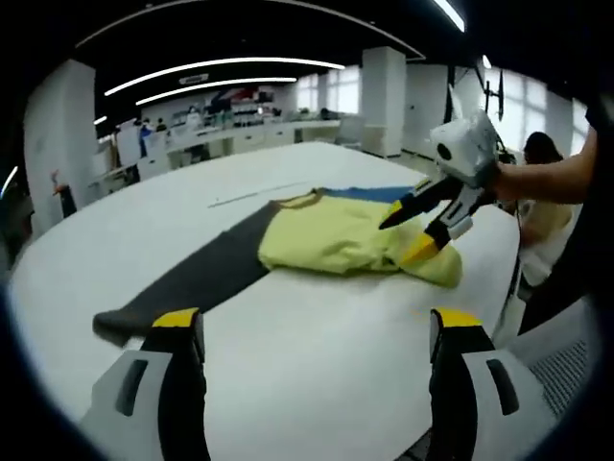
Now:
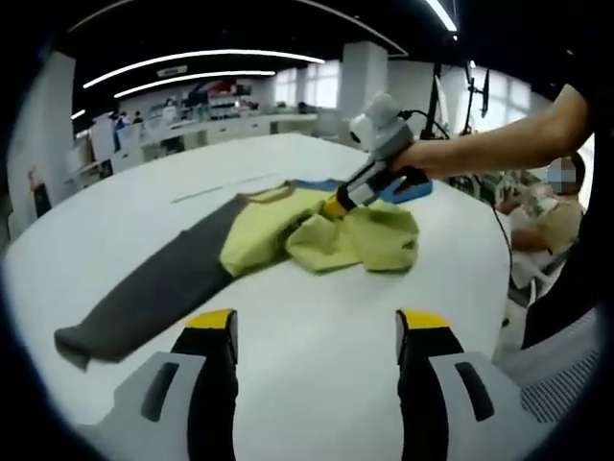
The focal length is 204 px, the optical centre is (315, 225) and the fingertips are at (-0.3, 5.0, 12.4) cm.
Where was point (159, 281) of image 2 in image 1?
[204, 274]
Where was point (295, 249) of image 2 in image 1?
[325, 250]
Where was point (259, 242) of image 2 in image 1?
[295, 243]
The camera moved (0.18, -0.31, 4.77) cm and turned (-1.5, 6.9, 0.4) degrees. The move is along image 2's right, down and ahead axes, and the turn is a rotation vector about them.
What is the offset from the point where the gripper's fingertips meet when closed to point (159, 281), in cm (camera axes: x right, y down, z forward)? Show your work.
Match in image 1: (204, 274)
Lens distortion: too large to triangulate
Depth by eye ≈ 19.3 cm
Right of the camera ≈ -19.5 cm
Down from the camera ≈ 7.1 cm
From the fingertips = (right, down, depth) - fingertips = (-19.5, 7.1, 19.3) - (-0.3, 5.0, 12.4) = (-19.2, 2.1, 6.9) cm
Is that point where the fingertips would close? no
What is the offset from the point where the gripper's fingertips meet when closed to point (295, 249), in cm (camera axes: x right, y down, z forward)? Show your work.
Match in image 1: (325, 250)
Lens distortion: small
Without the rotation = (325, 250) rotated by (1.5, -6.9, -0.4) degrees = (301, 245)
Shift in x = 301 - 295 = 6 px, too small to triangulate
Depth by eye ≈ 24.6 cm
Right of the camera = (x - centre x) × depth / focal length = (295 - 315) × 24.6 / 204 = -2.4 cm
Down from the camera = (y - centre y) × depth / focal length = (249 - 225) × 24.6 / 204 = 2.9 cm
From the fingertips = (right, down, depth) - fingertips = (-2.4, 2.9, 24.6) - (-0.3, 5.0, 12.4) = (-2.1, -2.1, 12.2) cm
Is that point where the fingertips would close? no
